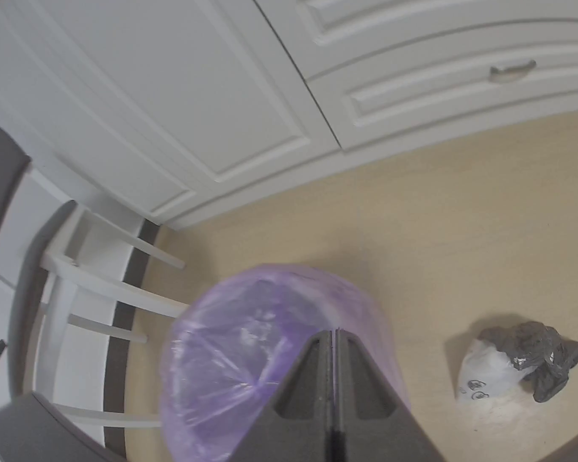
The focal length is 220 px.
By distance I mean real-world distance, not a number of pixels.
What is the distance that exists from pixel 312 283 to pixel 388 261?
0.889ft

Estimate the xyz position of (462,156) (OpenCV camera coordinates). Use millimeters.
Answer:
(381, -165, 376)

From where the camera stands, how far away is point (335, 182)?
21.76 inches

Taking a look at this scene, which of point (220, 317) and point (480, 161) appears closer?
point (220, 317)

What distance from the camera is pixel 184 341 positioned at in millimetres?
238

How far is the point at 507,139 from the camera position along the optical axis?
1.049 feet

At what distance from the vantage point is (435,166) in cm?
40.8

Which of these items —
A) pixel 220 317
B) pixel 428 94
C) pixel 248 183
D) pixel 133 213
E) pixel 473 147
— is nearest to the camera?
pixel 220 317

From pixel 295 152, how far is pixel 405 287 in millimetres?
378

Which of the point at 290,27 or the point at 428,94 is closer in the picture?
the point at 290,27

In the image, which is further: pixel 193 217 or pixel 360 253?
pixel 193 217

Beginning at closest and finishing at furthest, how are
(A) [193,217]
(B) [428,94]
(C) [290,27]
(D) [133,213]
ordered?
1. (C) [290,27]
2. (B) [428,94]
3. (A) [193,217]
4. (D) [133,213]

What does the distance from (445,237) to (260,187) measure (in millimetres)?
494

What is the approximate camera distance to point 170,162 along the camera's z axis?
556mm

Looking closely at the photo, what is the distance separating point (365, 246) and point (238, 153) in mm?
370

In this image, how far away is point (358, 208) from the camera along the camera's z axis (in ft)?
1.569

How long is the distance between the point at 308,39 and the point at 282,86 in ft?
0.333

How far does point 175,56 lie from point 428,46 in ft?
1.453

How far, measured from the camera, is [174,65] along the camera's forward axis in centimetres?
32.9

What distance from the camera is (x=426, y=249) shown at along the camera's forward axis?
0.351 metres

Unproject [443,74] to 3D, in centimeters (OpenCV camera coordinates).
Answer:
(26.8, -28.7, 27.7)

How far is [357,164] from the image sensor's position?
524 mm

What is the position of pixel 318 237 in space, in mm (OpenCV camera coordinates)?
(69, 16, 504)
